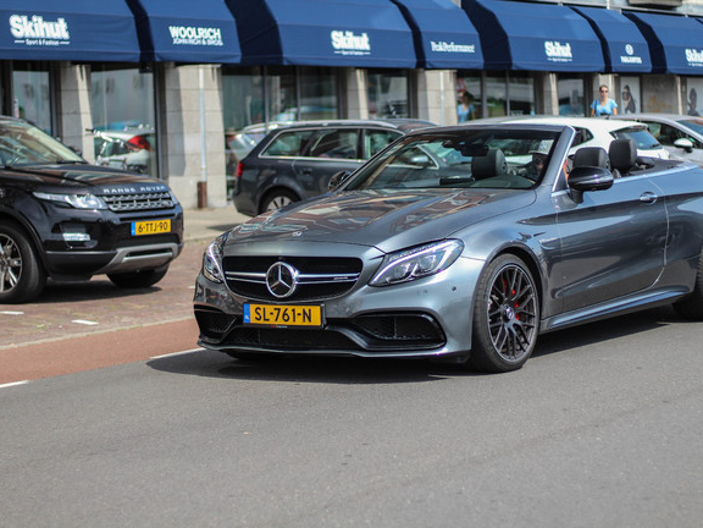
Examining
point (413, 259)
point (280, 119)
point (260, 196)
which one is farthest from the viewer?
point (280, 119)

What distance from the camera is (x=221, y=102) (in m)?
23.3

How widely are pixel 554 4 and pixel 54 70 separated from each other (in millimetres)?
15244

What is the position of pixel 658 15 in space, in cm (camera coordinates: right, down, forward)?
(908, -735, 3562)

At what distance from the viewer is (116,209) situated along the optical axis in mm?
11126

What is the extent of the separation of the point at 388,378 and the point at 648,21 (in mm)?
29087

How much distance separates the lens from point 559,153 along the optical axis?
7849 mm

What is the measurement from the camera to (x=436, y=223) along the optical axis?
6870 mm

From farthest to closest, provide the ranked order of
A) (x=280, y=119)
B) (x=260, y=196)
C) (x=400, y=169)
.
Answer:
(x=280, y=119)
(x=260, y=196)
(x=400, y=169)

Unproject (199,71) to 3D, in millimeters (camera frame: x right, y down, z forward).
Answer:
(-2841, -3594, 22611)

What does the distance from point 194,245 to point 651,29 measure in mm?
20670

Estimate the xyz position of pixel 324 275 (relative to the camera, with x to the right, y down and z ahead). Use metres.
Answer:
(-0.15, 0.06, 6.72)

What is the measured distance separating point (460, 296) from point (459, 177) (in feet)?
4.92

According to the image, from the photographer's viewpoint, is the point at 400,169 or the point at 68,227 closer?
the point at 400,169

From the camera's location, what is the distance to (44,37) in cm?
1799

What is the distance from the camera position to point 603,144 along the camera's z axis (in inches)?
425

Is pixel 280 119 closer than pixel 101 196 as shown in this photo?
No

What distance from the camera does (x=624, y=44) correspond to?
3183 cm

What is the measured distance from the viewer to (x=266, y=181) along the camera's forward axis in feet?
56.0

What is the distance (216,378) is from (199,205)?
51.0 ft

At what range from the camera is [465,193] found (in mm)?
7602

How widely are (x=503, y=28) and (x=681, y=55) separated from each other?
923 centimetres

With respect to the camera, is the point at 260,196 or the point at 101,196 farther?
the point at 260,196
